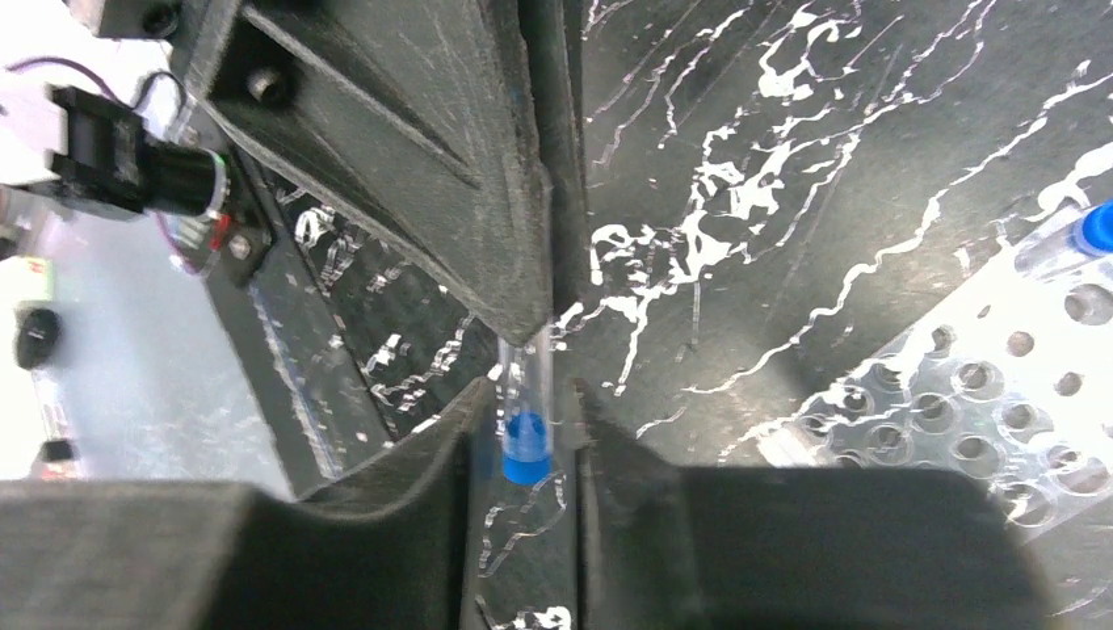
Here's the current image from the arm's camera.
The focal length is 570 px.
check: width of the blue cap located at (526, 458) < 0.9 inches? (Y/N) Y.
